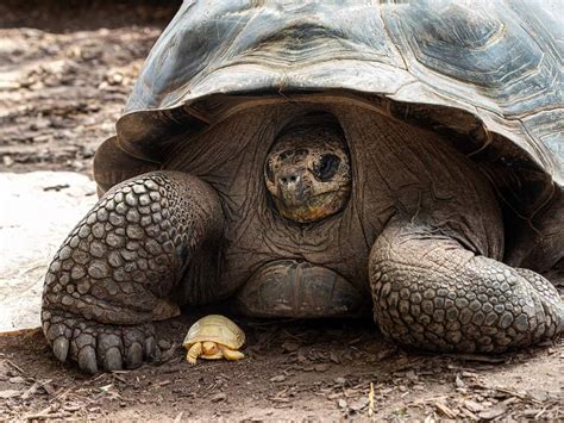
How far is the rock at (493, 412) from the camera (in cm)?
277.7
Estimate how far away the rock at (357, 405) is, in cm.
296.3
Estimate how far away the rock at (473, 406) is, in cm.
283.6
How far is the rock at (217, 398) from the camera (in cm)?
316.2
